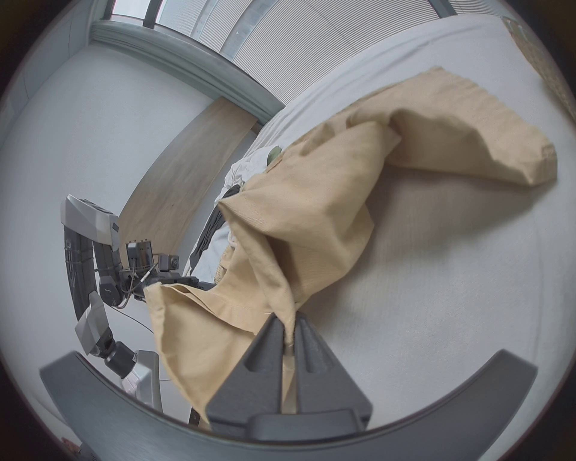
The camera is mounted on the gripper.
Query: For this image, is the camera closer to the surface at x=394, y=215 or not, when compared with the surface at x=371, y=324?
A: Yes
B: No
Result: B
Query: For the surface at x=190, y=224 and the surface at x=411, y=247, whose distance to the camera is larger?
A: the surface at x=190, y=224
B: the surface at x=411, y=247
Result: A
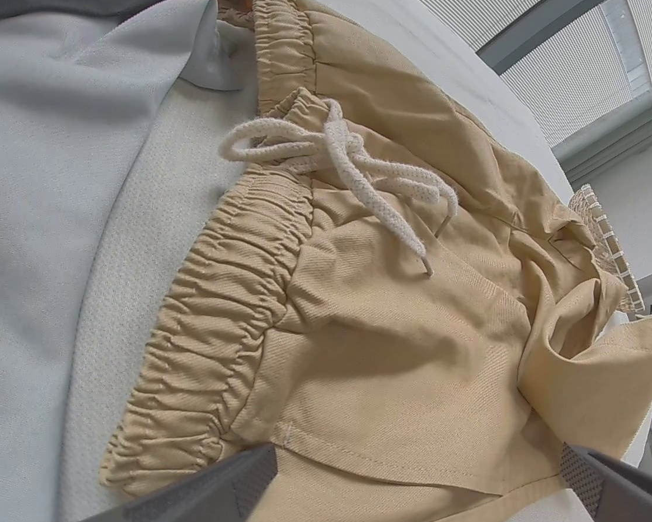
Query: For this image, is the camera closer to the surface at x=376, y=208 or not, when compared with the surface at x=466, y=190?
A: Yes
B: No
Result: A
Query: For the surface at x=403, y=437 and the surface at x=322, y=106, whose distance to the camera is larger?
A: the surface at x=322, y=106
B: the surface at x=403, y=437
Result: A
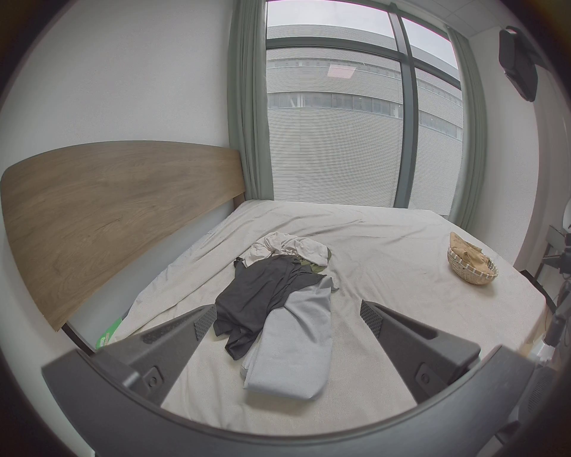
Query: For the surface at x=400, y=125 and the surface at x=163, y=110, whose distance to the camera is larger?
A: the surface at x=400, y=125
B: the surface at x=163, y=110
Result: A
